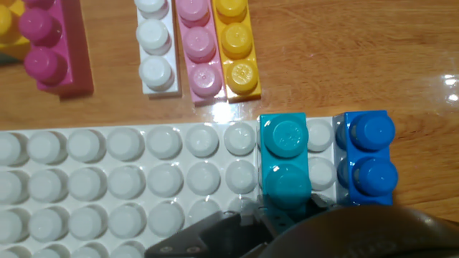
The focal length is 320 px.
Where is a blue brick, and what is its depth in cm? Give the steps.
Position in the image: (363, 128)
Opposite edges: (335, 159), (388, 157)
Size in pixels = sqrt((388 - 335)^2 + (159 - 157)^2) = 53 px
Real size: about 4.0 cm
Depth = focal length * real size / size in pixels = 320 * 4.0 / 53 = 24.2 cm
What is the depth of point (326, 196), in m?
0.269
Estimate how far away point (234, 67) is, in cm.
27.0
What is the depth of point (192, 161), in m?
0.273
